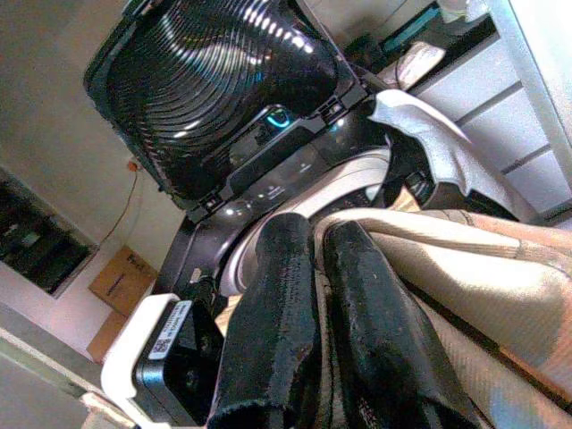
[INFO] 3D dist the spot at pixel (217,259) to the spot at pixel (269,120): 30.7 centimeters
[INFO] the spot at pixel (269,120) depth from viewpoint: 70.5 centimeters
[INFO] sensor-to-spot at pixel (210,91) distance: 69.3 centimeters
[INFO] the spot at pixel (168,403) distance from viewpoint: 13.0 centimeters
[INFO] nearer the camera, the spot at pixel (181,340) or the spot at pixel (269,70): the spot at pixel (181,340)
